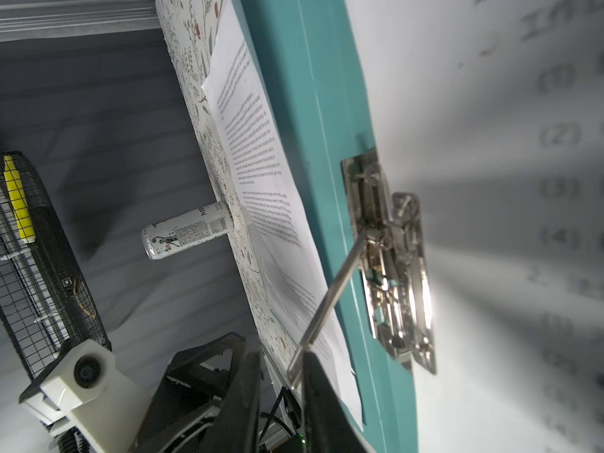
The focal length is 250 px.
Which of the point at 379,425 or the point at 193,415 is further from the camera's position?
the point at 379,425

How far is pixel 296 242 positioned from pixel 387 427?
0.126 metres

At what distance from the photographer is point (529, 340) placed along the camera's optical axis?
72 millimetres

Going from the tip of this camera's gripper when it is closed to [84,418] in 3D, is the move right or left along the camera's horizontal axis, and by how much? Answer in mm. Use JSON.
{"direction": "left", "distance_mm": 141}

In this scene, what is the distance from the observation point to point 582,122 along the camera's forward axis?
50 millimetres

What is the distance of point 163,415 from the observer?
0.618ft

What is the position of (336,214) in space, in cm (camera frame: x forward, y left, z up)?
(13.7, -1.7, 0.6)

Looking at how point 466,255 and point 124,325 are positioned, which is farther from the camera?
point 124,325

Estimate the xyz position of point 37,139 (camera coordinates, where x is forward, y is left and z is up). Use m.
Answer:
(0.440, 0.506, 0.156)

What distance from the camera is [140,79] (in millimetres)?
508

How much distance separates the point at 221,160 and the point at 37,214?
0.919ft

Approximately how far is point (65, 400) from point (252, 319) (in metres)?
0.530

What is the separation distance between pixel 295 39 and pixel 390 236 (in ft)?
0.309

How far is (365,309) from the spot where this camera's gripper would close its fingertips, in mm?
60

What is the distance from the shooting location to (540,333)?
0.228 ft

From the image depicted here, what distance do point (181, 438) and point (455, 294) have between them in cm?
17.3

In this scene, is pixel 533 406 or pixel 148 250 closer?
pixel 533 406

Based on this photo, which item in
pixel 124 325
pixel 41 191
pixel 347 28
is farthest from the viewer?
pixel 124 325

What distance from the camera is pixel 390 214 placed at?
9.8 cm

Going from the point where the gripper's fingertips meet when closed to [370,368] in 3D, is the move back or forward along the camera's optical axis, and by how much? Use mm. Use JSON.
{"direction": "forward", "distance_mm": 64}

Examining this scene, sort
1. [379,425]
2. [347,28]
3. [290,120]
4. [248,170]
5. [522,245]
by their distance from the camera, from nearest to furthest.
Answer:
[522,245] < [347,28] < [290,120] < [379,425] < [248,170]

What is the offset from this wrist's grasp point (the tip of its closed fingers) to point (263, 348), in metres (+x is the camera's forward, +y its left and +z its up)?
(0.576, 0.095, -0.253)

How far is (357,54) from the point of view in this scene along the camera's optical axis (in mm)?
90

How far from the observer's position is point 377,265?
11.1cm

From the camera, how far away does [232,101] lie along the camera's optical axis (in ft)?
0.758

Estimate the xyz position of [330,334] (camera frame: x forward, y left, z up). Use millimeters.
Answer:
(197, -20, -76)

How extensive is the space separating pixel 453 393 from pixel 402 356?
0.023m
